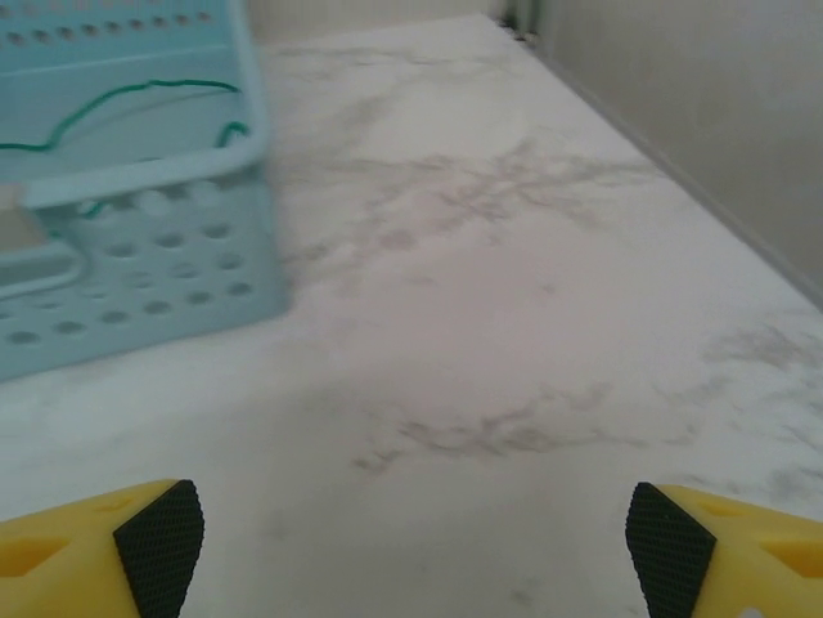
- pre-approach TCP alignment for the blue basket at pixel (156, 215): left by 7 cm, then up by 3 cm
- fingers to the blue basket forward along the gripper's axis: 7 cm
